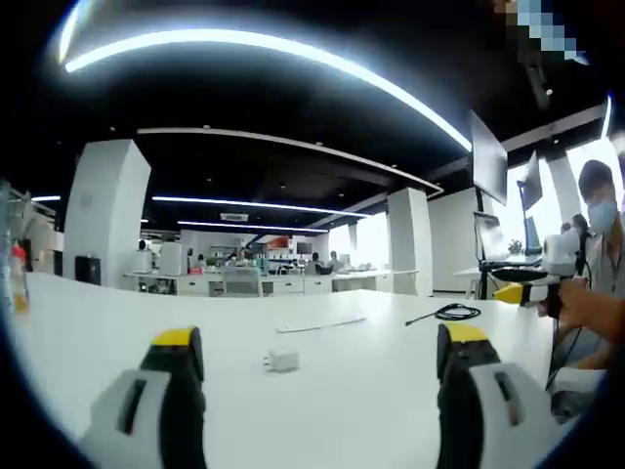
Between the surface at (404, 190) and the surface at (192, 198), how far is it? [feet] Approximately 17.0 ft.
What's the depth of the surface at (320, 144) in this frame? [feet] Approximately 9.2 ft.
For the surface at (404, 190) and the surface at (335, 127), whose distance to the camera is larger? The surface at (404, 190).
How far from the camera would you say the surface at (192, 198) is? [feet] Approximately 14.3 ft.
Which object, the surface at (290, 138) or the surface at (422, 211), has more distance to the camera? The surface at (422, 211).
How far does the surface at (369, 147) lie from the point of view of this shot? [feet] Approximately 10.3 ft.
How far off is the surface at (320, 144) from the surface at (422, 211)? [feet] Approximately 10.1 ft.
